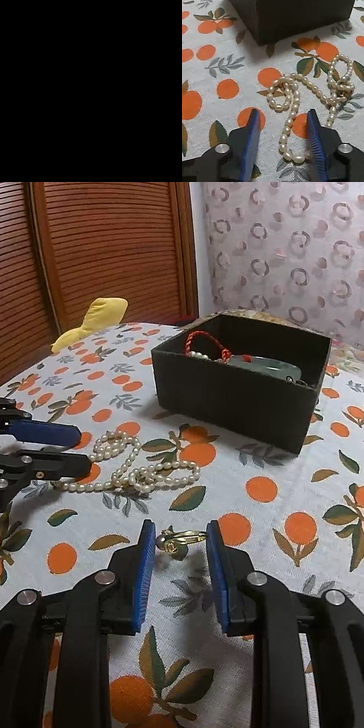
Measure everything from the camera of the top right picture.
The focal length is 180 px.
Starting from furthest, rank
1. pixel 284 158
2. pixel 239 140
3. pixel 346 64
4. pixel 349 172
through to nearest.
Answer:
pixel 346 64
pixel 284 158
pixel 239 140
pixel 349 172

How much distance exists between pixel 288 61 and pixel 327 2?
2.96 inches

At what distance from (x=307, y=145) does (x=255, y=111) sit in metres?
0.044

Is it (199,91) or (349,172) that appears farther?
(199,91)

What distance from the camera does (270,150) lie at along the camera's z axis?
0.398 feet

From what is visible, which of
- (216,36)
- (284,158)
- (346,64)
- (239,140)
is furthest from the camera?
(216,36)

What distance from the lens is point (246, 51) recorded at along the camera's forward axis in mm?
173

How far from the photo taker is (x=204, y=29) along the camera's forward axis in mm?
193

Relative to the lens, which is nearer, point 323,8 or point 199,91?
point 199,91

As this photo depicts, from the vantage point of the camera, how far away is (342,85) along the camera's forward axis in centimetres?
14.7

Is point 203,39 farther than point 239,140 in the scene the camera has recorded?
Yes

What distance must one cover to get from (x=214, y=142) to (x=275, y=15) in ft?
0.384

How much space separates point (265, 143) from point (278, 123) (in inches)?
0.72

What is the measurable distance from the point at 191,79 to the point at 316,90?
0.365 feet

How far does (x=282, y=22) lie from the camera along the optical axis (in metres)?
0.161

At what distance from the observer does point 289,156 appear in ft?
0.378

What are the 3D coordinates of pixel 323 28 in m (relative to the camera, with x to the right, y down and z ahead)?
(0.058, -0.071, 0.192)

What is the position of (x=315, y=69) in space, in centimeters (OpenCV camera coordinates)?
(3.9, -2.0, 16.0)

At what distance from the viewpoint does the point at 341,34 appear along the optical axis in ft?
0.618

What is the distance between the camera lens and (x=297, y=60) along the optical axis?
166mm

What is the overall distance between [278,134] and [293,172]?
30 millimetres

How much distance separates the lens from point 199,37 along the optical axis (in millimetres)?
185

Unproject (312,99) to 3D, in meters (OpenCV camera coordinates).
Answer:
(0.032, 0.007, 0.144)
